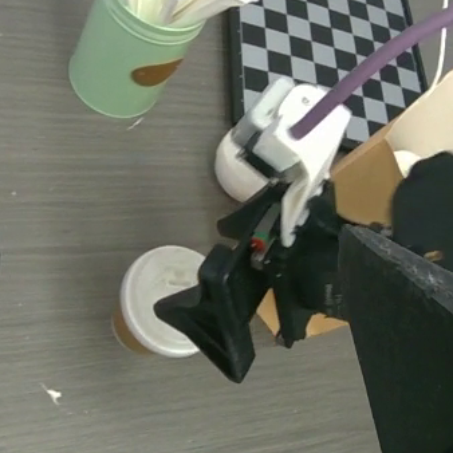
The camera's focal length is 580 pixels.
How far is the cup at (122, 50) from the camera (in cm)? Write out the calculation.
Real size ≈ 9.5 cm
Endpoints: (85, 28), (168, 77)
Size in pixels = √((168 − 85)² + (77 − 28)²) = 96 px
Distance = focal length × real size ÷ size in pixels = 580 × 9.5 ÷ 96 = 57.4 cm
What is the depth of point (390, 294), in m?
0.115
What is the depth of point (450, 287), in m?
0.100
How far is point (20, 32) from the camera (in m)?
0.643
